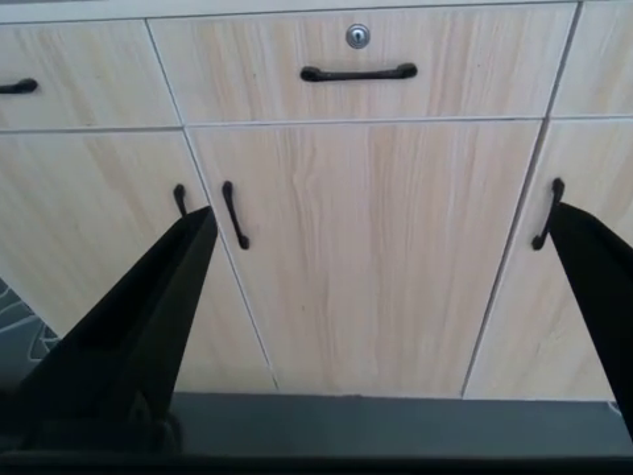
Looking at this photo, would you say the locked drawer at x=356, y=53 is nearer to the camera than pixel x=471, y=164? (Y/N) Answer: Y
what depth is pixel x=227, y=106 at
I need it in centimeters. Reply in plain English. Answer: Somewhere near 49.9 cm.
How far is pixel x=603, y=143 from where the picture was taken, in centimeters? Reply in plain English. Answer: Depth: 45.9 cm.
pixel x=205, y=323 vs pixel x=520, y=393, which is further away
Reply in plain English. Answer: Pixel x=520, y=393 is the farther one.
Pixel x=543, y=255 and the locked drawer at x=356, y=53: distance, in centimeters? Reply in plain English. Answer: 41.4 cm or so.
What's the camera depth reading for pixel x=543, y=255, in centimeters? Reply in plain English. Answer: I'd estimate 61.5 cm.
